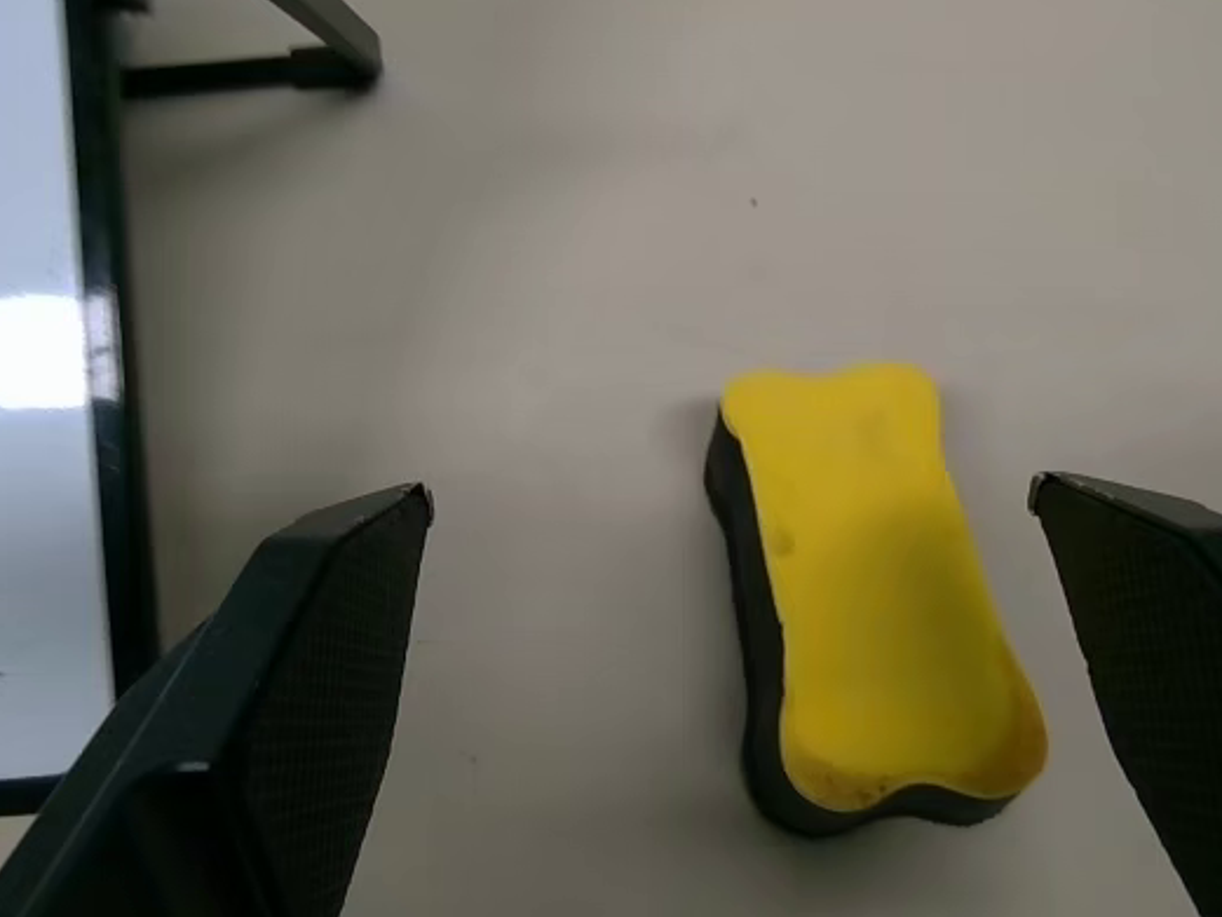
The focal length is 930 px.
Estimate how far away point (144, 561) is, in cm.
11.5
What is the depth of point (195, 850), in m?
0.062
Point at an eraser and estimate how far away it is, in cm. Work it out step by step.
Pixel: (876, 587)
Endpoints: (844, 370), (903, 814)
Apparent size = √((903 − 844)² + (814 − 370)²) = 448 px
True size ≈ 6.7 cm
Depth = focal length × true size / apparent size = 930 × 6.7 / 448 = 13.9 cm
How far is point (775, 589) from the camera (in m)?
0.129
